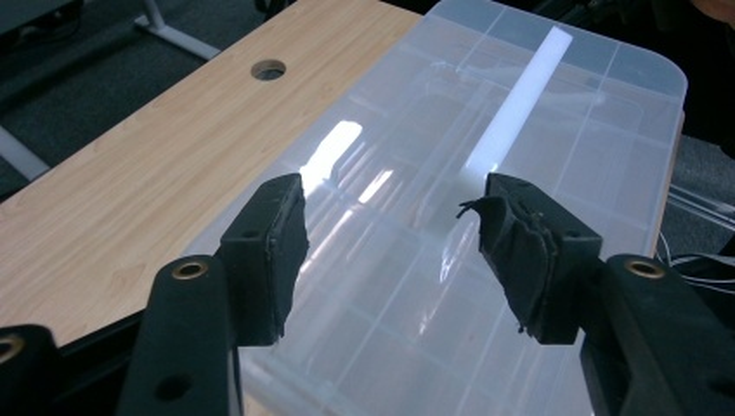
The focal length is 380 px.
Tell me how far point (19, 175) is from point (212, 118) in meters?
1.183

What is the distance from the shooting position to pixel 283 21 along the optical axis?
1.957 ft

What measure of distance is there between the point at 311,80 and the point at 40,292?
1.241ft

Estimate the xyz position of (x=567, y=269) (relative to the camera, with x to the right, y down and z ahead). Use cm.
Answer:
(4.1, 1.3, 7.7)

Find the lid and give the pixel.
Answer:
[486, 156]

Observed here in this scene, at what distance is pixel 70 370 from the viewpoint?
0.213 feet

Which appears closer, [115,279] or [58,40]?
[115,279]

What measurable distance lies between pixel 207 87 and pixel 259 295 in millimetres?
499

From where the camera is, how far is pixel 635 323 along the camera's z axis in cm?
5.9

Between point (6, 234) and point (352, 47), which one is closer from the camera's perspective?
point (6, 234)

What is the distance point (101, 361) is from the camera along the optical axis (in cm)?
6.8

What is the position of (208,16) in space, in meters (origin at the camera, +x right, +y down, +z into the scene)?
(-0.746, -0.903, 1.758)

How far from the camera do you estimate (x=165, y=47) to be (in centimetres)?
160.9

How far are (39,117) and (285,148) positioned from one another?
1.459m

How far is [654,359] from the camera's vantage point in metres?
0.052

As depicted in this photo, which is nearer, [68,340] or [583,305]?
[583,305]

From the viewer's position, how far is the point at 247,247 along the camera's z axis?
77 millimetres

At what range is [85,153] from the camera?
43.4cm
